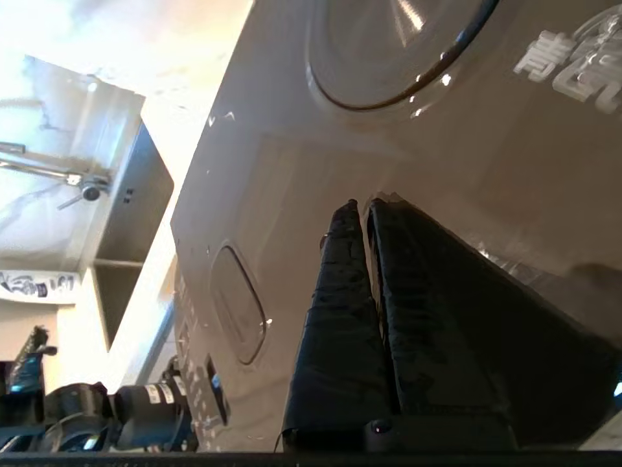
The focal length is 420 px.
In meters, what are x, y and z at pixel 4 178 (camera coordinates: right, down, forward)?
(-0.703, -0.128, 1.007)

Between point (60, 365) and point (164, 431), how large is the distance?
0.624 m

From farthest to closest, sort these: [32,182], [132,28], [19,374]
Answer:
[32,182], [132,28], [19,374]

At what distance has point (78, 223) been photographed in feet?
3.731

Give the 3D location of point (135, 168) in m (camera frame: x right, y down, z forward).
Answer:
(-0.438, -0.164, 1.083)

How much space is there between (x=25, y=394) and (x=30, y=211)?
767 millimetres

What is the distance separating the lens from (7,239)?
3.557ft

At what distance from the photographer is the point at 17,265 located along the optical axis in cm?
113.0

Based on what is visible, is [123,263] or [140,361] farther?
[123,263]

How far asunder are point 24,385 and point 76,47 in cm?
41.9

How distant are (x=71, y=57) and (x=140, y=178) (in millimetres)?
549

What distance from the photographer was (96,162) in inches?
42.27

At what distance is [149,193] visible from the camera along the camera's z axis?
113.0 centimetres

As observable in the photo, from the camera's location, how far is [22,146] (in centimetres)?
98.5

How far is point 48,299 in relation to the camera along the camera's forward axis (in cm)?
106.7

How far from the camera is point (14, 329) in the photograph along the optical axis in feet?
3.307

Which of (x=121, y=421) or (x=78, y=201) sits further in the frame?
(x=78, y=201)

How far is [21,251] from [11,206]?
0.133m

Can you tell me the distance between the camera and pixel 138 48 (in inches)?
23.74

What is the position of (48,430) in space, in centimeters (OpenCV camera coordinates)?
(-28.2, 21.3, 46.9)

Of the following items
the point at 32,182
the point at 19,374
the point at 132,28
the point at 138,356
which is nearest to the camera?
the point at 19,374

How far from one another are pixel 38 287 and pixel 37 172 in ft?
0.914

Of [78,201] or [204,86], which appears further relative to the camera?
[78,201]
